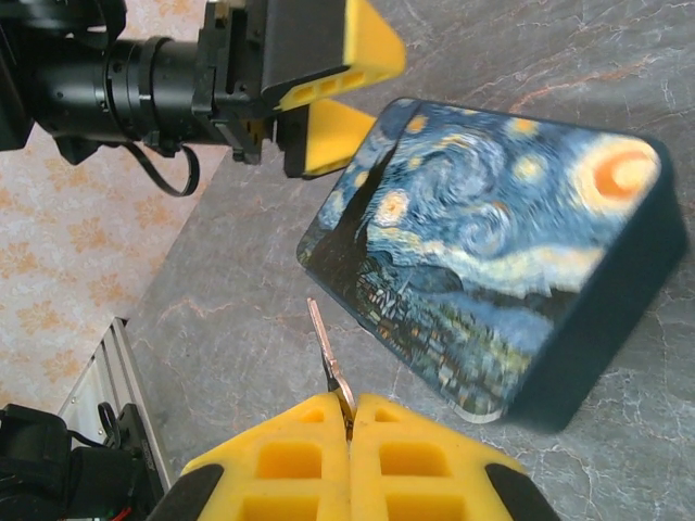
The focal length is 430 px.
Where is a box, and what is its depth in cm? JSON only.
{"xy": [489, 239], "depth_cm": 18.8}
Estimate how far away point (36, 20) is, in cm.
20.5
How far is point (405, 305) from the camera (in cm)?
20.4
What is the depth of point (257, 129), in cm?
23.4
